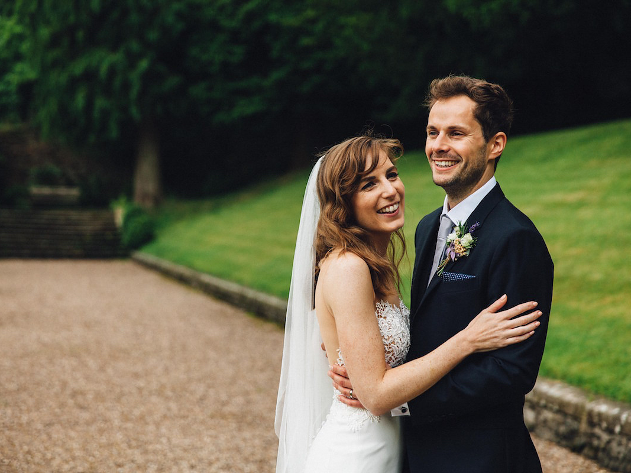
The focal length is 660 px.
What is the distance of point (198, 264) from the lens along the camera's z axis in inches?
581

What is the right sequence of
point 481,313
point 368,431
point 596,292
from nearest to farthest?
1. point 481,313
2. point 368,431
3. point 596,292

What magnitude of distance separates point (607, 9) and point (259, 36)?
14.2 meters

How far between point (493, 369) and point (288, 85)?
932 inches

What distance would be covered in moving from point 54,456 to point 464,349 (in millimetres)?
3654

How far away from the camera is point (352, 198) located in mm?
2350

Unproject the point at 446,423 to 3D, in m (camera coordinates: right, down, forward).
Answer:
(0.42, 0.60, 2.13)

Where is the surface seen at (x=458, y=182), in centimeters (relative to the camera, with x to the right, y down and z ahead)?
(47, -18, 219)

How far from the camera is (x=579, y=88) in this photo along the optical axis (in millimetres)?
19757

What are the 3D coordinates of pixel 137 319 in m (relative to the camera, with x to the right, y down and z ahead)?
(-2.73, 1.27, 10.10)

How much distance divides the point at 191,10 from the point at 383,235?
2346 centimetres

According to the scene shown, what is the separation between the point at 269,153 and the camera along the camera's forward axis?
95.4ft

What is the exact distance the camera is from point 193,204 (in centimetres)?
2497

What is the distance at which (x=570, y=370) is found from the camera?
4.91m

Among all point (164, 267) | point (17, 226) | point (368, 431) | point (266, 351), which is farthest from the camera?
point (17, 226)

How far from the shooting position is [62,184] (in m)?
27.9

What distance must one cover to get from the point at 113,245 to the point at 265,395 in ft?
53.9

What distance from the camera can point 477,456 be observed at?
81.2 inches

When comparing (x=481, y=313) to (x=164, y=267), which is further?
(x=164, y=267)

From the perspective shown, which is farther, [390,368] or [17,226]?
[17,226]

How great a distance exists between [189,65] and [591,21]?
1460 centimetres

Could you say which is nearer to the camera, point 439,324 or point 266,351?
point 439,324

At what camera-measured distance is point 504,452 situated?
2063 millimetres
